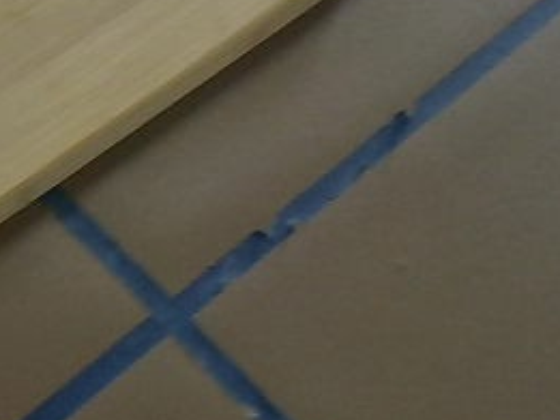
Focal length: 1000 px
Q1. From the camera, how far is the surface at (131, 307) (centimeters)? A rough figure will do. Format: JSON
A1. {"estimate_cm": 35}

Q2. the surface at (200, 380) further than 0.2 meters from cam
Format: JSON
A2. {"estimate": true}

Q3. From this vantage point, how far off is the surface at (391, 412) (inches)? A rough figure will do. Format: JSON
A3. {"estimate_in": 14}

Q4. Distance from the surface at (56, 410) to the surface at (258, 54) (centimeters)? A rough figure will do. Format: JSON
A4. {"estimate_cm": 16}

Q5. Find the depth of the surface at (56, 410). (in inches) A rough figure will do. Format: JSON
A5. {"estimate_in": 13}

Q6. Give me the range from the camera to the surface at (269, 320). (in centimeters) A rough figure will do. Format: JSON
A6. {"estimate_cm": 36}

